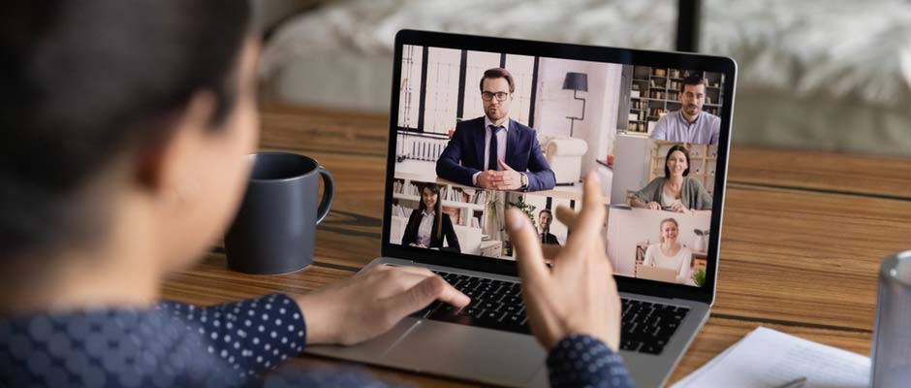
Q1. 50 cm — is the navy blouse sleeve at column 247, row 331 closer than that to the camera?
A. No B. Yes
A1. A. No

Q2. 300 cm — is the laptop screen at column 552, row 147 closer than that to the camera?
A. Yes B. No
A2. A. Yes

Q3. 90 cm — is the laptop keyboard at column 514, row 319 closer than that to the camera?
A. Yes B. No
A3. B. No

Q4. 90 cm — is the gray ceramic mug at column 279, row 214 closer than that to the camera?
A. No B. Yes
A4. A. No

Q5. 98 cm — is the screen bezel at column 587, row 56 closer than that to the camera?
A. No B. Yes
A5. A. No

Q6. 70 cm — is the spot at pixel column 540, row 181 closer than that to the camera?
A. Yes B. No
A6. B. No

